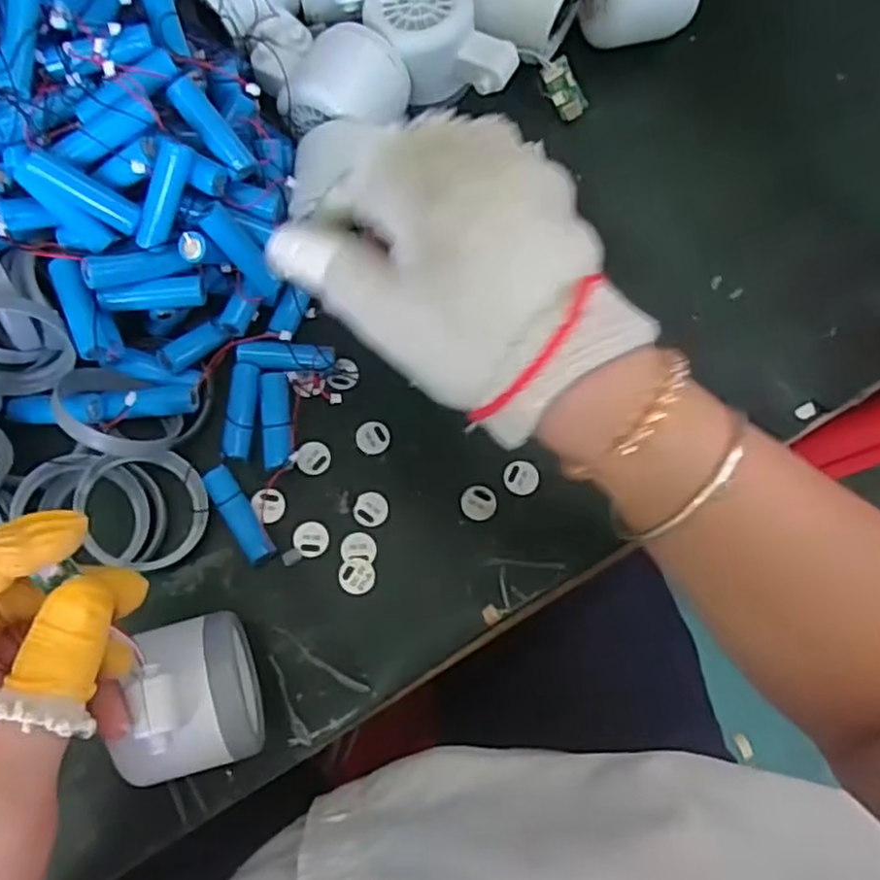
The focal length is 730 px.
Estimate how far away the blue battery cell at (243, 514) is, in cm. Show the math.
Edges: (210, 469), (266, 559)
Real size ≈ 4.9 cm
Size in the image = √((266 − 210)² + (559 − 469)²) = 106 px
Depth = focal length × real size ÷ size in the image = 730 × 4.9 ÷ 106 = 33.7 cm
